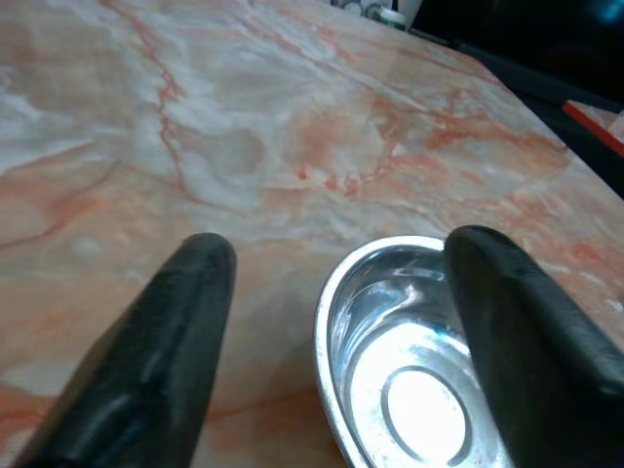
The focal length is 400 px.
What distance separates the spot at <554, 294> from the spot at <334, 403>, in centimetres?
8.1

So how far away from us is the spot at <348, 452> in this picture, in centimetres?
11.7

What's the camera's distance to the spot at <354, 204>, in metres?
0.298

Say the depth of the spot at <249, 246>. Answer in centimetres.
23.2

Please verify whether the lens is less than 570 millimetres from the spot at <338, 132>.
yes

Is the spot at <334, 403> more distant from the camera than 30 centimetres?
no

